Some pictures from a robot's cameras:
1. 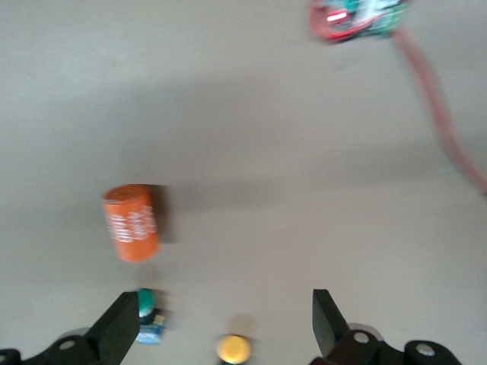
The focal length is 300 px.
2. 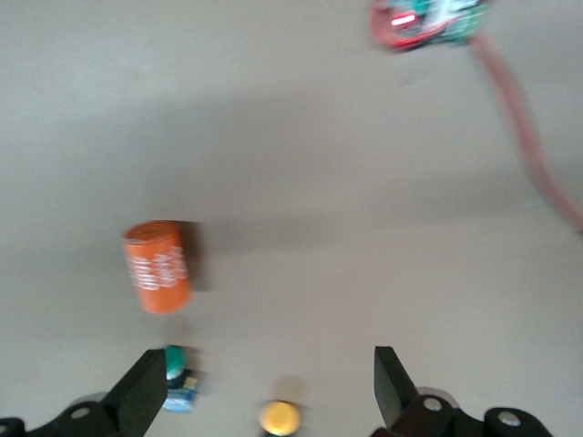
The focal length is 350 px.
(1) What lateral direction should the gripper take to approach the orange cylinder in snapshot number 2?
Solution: left
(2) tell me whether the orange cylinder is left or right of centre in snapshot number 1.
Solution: left
